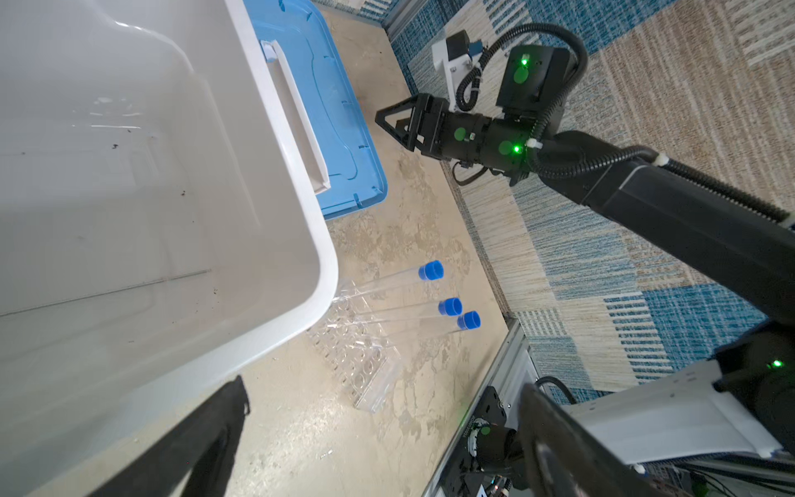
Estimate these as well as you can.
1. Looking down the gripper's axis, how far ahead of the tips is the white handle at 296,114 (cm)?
13.5 cm ahead.
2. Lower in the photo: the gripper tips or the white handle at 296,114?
In the photo, the gripper tips appear lower than the white handle at 296,114.
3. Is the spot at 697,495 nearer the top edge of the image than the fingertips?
No.
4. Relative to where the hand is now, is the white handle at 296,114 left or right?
Left!
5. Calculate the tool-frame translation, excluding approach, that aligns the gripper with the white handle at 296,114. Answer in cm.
Go 5.3 cm to the left and 7.4 cm up.
